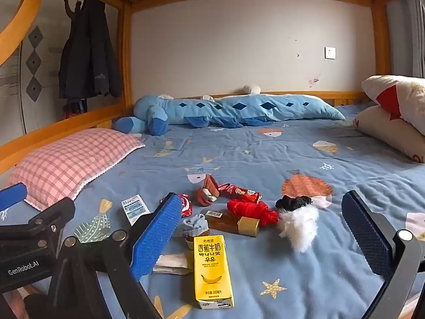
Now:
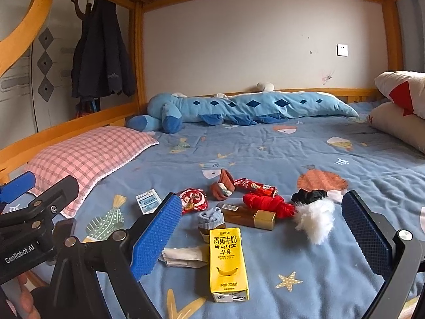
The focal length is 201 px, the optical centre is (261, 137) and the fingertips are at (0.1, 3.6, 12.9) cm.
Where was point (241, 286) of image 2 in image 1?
[225, 293]
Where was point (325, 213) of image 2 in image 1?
[308, 221]
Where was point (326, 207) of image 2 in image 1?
[309, 215]
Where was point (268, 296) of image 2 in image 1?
[253, 303]
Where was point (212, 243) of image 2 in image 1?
[196, 251]
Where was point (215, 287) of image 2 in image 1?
[200, 295]
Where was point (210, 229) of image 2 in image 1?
[194, 237]
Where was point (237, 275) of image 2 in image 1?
[221, 283]
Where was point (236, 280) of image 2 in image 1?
[221, 288]
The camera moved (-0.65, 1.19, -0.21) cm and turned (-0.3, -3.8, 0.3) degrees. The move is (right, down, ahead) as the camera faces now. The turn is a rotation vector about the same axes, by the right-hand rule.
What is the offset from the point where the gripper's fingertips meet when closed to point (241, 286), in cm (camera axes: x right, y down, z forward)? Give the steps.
In image 1: (225, 293)
Lens distortion: too large to triangulate
Estimated depth ≈ 19.9 cm
Right of the camera ≈ -2.5 cm
Down from the camera ≈ 18.5 cm
Offset = (right, down, depth) - fingertips = (-2.5, 18.5, 19.9) - (0.1, 3.6, 12.9) = (-2.6, 14.9, 7.0) cm
Between the fingers? no
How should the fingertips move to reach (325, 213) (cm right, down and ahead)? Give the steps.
In image 1: (308, 221)
Lens distortion: too large to triangulate
Estimated depth ≈ 30.1 cm
Right of the camera ≈ 10.6 cm
Down from the camera ≈ 12.4 cm
Offset = (right, down, depth) - fingertips = (10.6, 12.4, 30.1) - (0.1, 3.6, 12.9) = (10.5, 8.8, 17.2) cm
Between the fingers? no
